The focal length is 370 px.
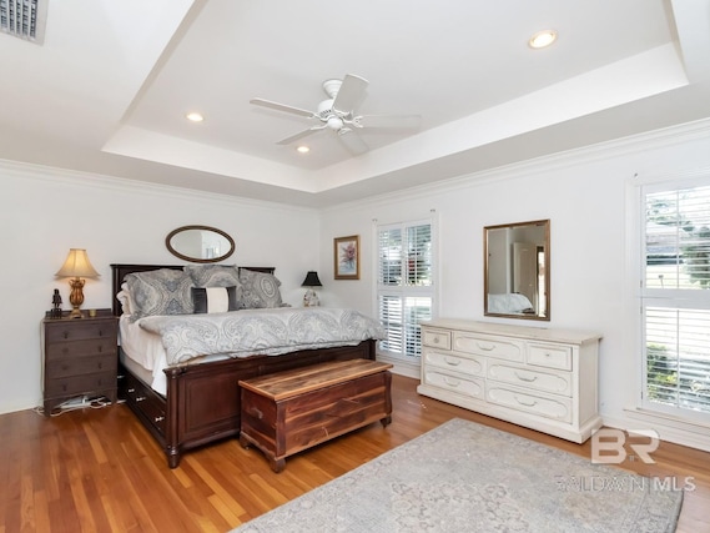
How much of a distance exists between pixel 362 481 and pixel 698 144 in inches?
131

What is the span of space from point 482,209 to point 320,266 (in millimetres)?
2804

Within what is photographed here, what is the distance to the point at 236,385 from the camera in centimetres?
281

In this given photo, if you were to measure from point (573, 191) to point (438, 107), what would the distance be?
4.70 ft

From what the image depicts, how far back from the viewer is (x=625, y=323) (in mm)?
3029

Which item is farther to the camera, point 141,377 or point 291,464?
point 141,377

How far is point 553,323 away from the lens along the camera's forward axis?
11.3 ft

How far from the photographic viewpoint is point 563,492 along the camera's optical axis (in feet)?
7.10

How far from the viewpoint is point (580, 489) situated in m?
2.19

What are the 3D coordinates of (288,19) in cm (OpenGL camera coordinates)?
(-35, 132, -198)

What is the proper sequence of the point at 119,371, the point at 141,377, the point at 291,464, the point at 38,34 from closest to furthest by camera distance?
the point at 38,34, the point at 291,464, the point at 141,377, the point at 119,371

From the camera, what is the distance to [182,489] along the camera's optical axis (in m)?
2.19

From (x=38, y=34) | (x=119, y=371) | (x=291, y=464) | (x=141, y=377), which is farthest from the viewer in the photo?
(x=119, y=371)

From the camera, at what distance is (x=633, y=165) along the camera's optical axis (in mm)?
3000

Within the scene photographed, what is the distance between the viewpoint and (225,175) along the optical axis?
3.99 metres

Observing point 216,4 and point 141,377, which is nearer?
point 216,4

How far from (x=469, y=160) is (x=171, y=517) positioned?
3.46m

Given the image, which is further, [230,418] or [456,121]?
[456,121]

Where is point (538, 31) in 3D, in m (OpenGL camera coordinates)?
(1.03, 1.32, -2.10)

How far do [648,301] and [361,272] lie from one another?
318cm

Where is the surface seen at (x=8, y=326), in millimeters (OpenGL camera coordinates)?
(-3259, -563, -3445)

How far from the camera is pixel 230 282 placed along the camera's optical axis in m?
4.13

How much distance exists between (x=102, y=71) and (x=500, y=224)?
11.3 ft
